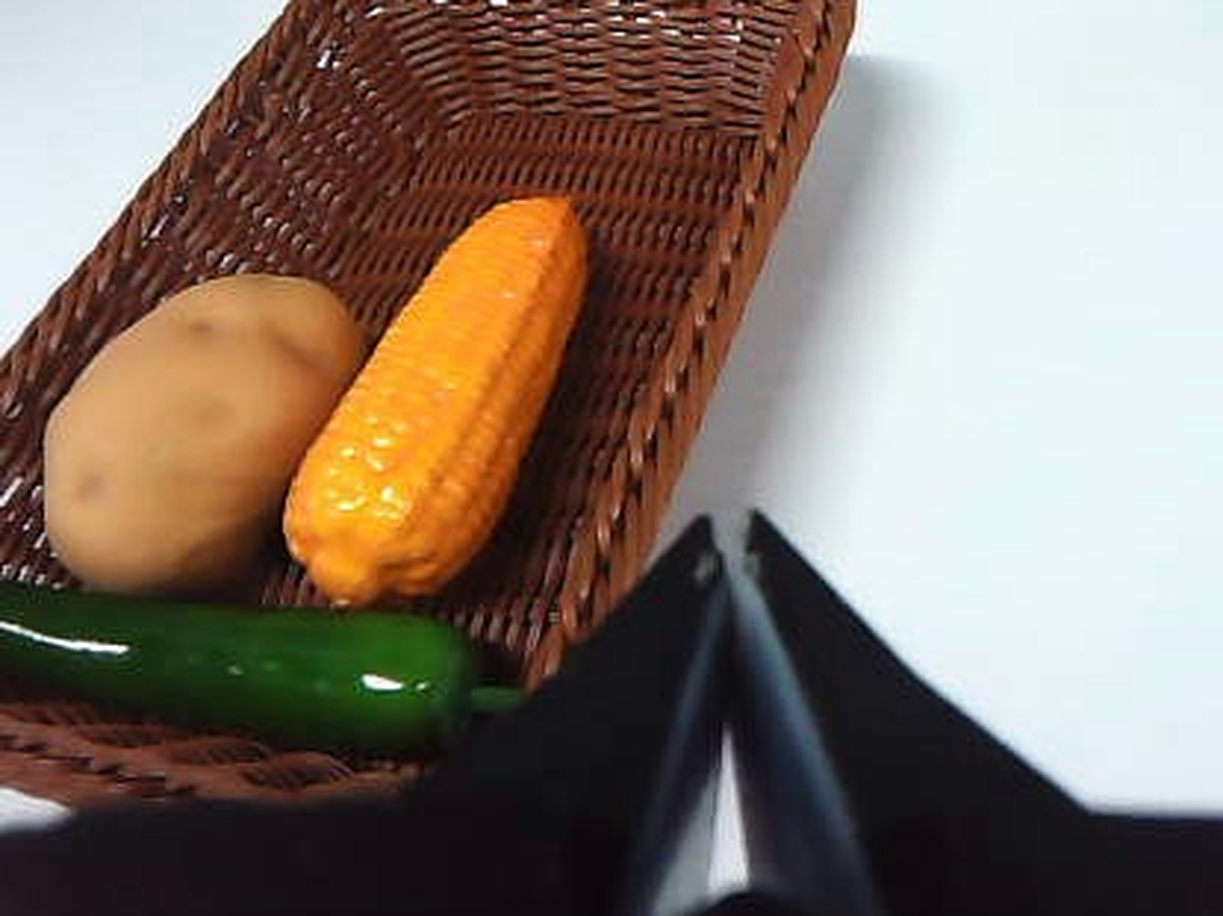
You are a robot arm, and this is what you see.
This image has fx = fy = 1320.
<question>Am I right that the ridged orange corn is wider than 97 mm? (yes/no)</question>
<answer>no</answer>
<question>what is distance between the tan potato located at 181,437 and the ridged orange corn located at 402,487</question>
<answer>approx. 60 mm</answer>
<question>In terms of distance to the camera, which is greater: the ridged orange corn or the basket located at 443,78?</question>
<answer>the basket</answer>
